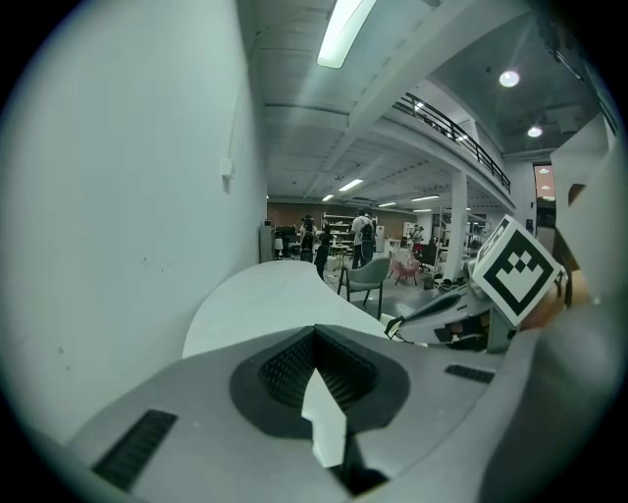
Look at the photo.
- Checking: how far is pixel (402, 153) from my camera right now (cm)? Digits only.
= 240.0
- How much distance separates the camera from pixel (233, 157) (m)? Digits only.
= 0.719
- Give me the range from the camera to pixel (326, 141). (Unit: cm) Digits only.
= 228.8
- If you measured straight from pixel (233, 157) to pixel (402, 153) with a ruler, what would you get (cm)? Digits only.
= 320.1
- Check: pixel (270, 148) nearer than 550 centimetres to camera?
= Yes.
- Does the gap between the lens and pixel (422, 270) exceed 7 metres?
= No.
